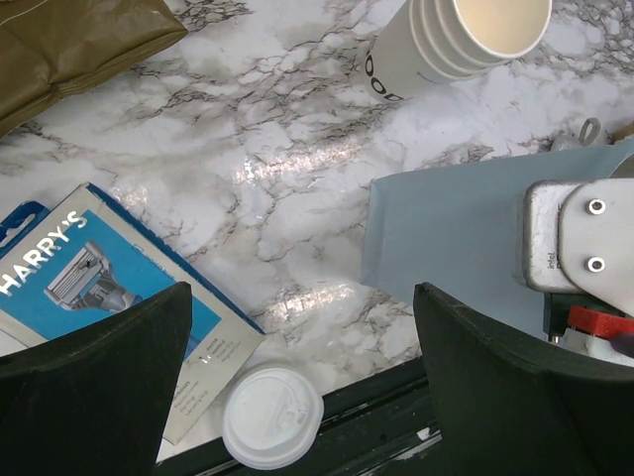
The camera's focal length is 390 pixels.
The blue razor box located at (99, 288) is how far from the camera? Answer in cm. Roughly is fine. 29 centimetres
Fingertips to the loose white lid: how far? Answer in cm. Roughly is fine. 26 centimetres
how far is the blue razor box off the gripper centerline, left or right? Answer in cm. Roughly is fine. 16 centimetres to the left
